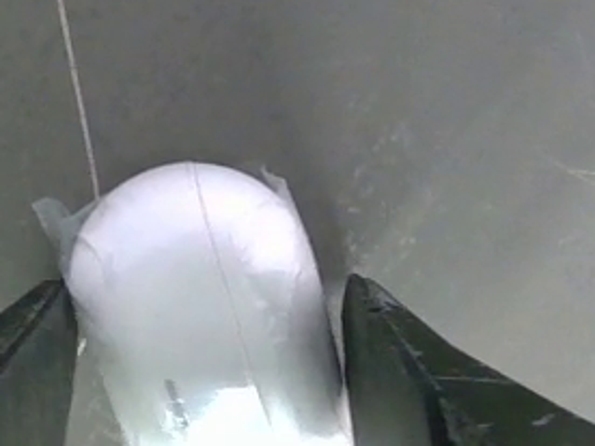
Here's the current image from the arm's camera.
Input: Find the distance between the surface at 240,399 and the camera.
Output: 13.6 cm, roughly.
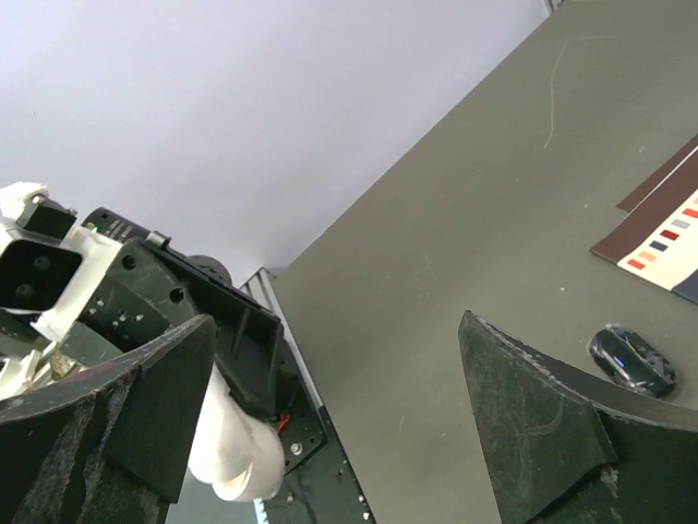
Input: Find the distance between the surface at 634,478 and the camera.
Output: 6.1 cm, roughly.
